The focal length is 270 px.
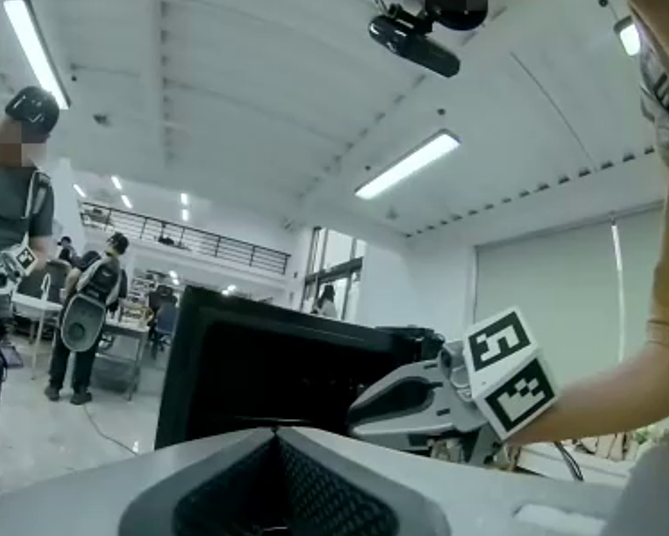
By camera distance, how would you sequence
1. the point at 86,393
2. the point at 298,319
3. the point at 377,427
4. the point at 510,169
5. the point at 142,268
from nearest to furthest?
the point at 377,427, the point at 298,319, the point at 86,393, the point at 510,169, the point at 142,268

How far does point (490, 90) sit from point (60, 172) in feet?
17.14

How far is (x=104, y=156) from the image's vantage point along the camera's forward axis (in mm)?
2784

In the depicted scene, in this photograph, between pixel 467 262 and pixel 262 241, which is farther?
pixel 262 241

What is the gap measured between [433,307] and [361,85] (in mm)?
3100

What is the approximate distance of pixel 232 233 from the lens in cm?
475.0

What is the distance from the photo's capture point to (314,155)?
2.92 metres

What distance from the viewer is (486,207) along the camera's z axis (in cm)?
347.7

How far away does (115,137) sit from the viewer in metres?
2.47

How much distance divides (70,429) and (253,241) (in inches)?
160.75

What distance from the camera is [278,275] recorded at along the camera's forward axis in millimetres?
4988

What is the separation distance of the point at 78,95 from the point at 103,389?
320.3 centimetres

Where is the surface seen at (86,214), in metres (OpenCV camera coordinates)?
(-4.403, -1.092, 3.660)

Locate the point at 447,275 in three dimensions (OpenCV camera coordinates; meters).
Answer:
(1.644, 0.090, 3.936)

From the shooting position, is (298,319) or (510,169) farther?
(510,169)

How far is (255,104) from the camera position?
222.9 centimetres

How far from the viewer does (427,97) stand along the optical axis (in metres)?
2.01

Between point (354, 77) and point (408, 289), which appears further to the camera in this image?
point (408, 289)

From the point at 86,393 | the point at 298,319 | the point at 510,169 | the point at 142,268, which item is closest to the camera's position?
the point at 298,319

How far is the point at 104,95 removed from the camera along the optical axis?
1.87 m

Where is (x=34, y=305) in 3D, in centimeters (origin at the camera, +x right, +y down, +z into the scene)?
(-306.3, 33.9, 176.4)

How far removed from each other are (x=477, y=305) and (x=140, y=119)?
4739 millimetres

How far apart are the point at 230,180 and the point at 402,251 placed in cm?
297.4
